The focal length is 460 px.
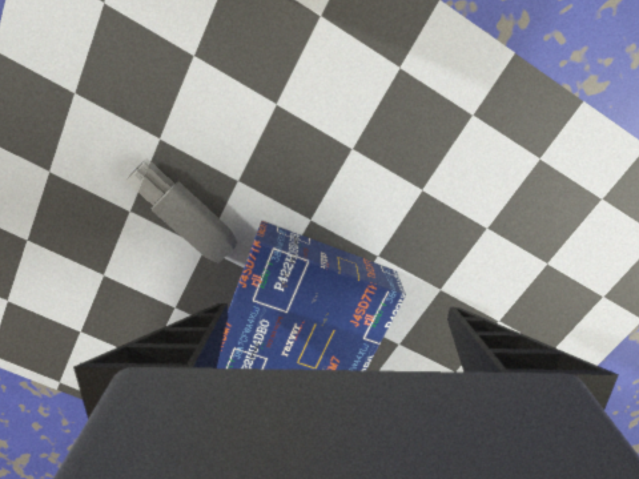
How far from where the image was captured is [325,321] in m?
0.198

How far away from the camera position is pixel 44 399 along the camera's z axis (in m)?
0.247

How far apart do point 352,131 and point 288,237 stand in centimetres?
5.2

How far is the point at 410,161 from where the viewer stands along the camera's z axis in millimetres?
202

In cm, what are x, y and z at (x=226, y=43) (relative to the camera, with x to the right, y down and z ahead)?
(-3.6, -7.5, 18.5)

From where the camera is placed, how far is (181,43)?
18.4cm

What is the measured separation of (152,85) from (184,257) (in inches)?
2.95

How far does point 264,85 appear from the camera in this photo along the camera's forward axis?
0.624 feet

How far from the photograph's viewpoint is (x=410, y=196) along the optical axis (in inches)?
8.15

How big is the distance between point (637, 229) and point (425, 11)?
13.8cm

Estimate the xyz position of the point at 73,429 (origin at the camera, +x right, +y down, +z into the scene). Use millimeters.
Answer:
(-140, 109, 255)

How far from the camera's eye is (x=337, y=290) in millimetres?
193

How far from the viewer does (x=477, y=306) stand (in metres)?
0.227
